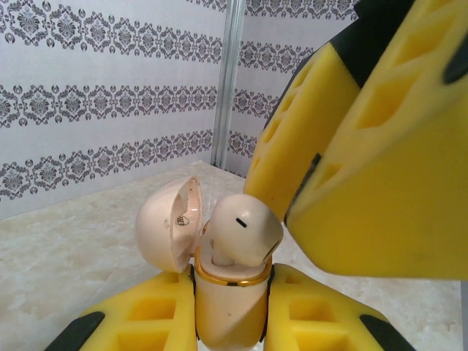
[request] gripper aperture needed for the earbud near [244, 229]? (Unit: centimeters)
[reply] Roughly 2.0 centimeters.
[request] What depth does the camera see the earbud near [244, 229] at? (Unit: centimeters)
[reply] Roughly 7.2 centimeters.
